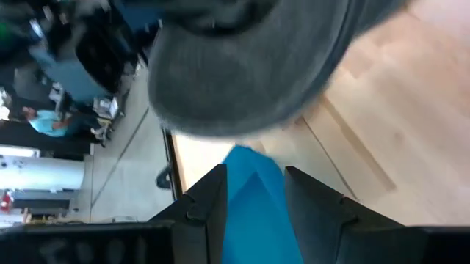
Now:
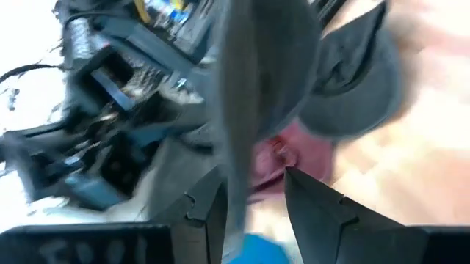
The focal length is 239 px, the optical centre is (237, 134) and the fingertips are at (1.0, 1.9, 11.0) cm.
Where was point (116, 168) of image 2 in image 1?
[93, 54]
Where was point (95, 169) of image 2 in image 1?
[70, 50]
